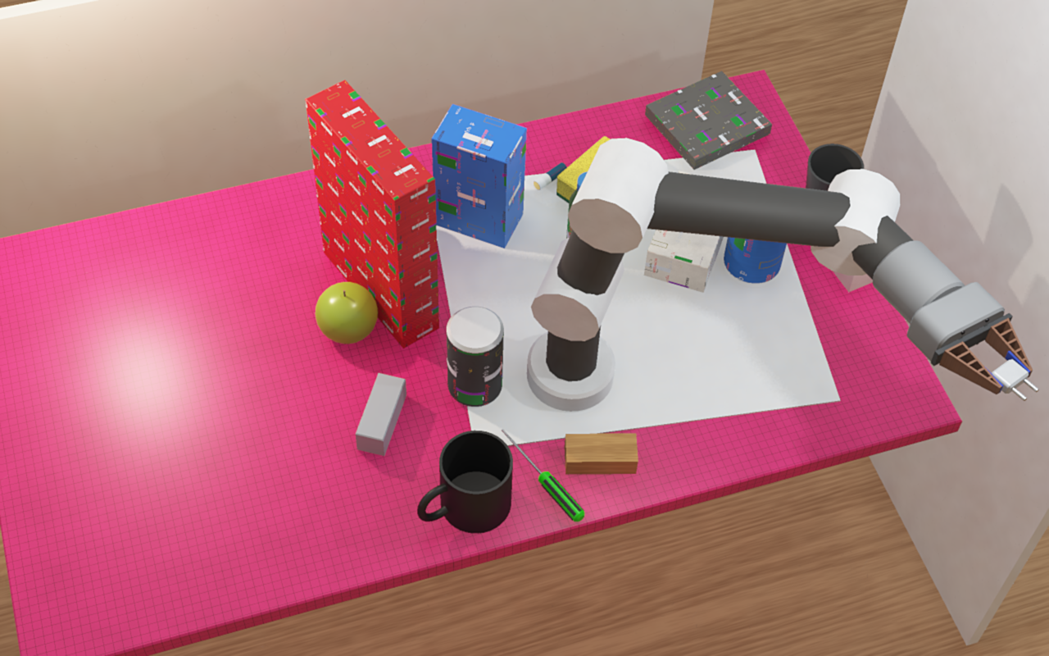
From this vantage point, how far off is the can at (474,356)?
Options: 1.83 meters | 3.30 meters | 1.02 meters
1.83 meters
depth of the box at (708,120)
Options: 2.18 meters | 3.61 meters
2.18 meters
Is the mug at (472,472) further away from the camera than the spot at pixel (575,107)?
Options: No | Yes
No
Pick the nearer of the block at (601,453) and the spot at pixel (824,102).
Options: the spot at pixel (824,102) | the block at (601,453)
the block at (601,453)
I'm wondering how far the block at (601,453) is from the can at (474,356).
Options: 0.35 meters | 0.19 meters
0.19 meters
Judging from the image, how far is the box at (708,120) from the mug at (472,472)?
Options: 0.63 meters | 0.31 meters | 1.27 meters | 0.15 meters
0.63 meters
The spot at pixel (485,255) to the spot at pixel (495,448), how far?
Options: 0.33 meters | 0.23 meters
0.33 meters
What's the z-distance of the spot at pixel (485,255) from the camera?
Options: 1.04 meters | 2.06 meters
2.06 meters
